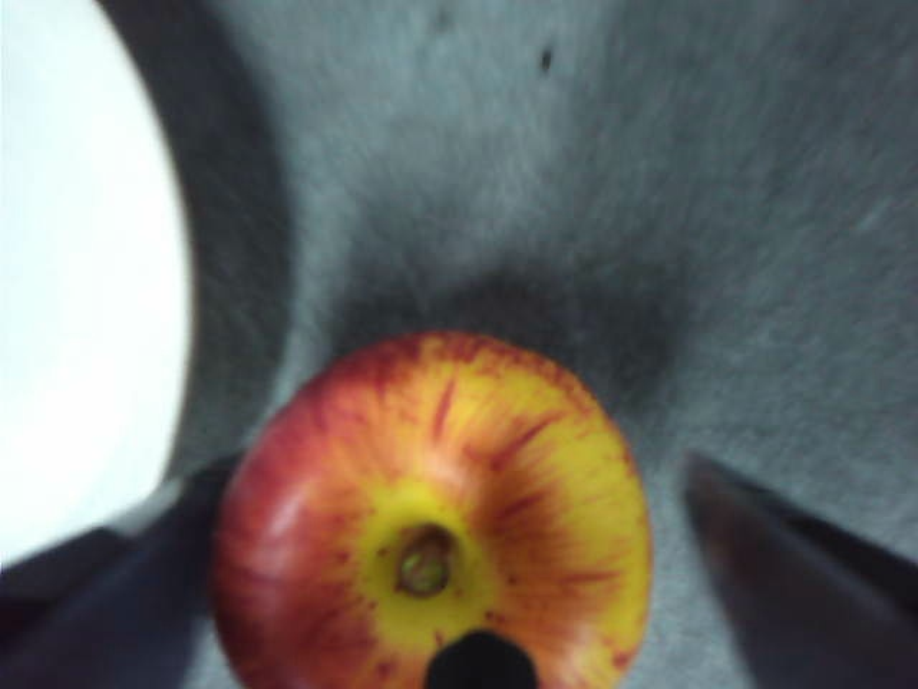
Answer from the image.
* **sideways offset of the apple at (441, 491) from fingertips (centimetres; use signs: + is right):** -0.4
